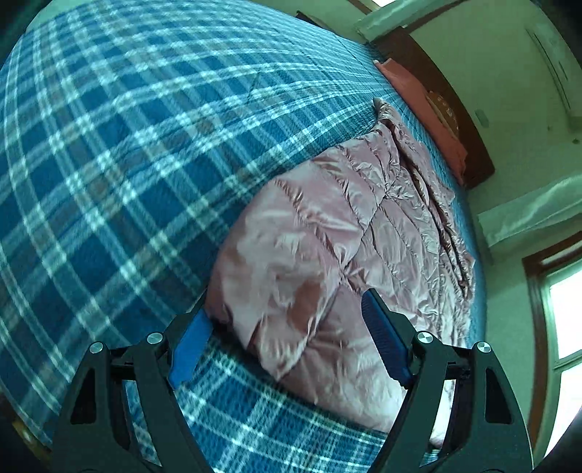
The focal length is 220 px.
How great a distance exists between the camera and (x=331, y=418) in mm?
119

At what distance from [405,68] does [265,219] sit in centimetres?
186.8

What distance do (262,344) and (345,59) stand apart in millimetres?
747

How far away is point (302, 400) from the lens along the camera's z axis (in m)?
0.115

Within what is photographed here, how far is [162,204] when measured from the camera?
0.107 meters

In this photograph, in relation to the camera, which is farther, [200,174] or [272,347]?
[200,174]

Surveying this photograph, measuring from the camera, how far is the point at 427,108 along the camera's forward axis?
40.97 inches

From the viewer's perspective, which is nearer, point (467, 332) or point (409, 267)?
point (409, 267)

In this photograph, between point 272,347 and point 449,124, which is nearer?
point 272,347

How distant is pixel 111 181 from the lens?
90mm

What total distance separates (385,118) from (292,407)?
40.5cm

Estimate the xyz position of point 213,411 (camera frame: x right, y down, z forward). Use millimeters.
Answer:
(-40, 91, 85)

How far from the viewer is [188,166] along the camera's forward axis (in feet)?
0.404

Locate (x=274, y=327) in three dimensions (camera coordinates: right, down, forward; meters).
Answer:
(-0.008, 0.041, 0.096)

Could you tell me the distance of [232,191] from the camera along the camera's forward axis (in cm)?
13.8

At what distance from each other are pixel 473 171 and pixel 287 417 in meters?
2.082

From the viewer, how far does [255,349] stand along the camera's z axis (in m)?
0.092
